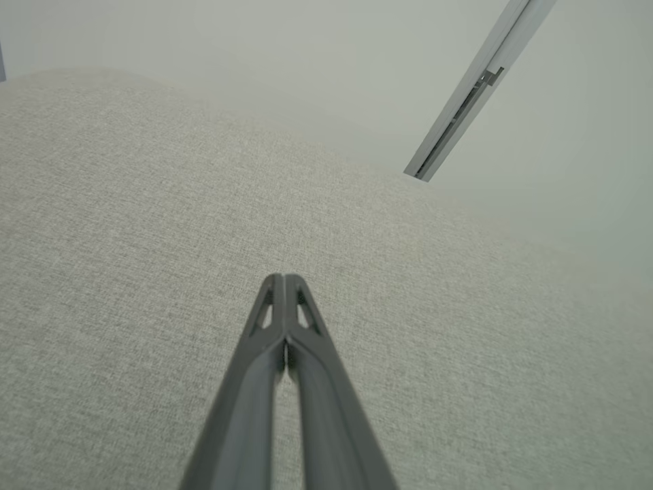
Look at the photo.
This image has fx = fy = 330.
Input: Am I right that the spot at pixel x=386, y=280 is closer to the camera than the spot at pixel x=613, y=350, or not? Format: JSON
Output: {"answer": true}
Input: What's the camera's distance to the spot at pixel x=326, y=100 (cm)? Format: JSON
Output: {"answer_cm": 69.4}
Input: what is distance of the spot at pixel x=534, y=116 to the camera
In cm, please. Format: JSON
Output: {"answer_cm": 69.7}
Input: the camera and the spot at pixel x=643, y=154 more than 200 cm apart? Format: JSON
Output: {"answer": false}
Input: Can you tell how far the spot at pixel x=215, y=356 is from the camera (cm)? Format: JSON
Output: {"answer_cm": 15.3}
Input: Report the depth value at the spot at pixel x=426, y=118. In cm, please. Format: JSON
Output: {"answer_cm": 71.1}
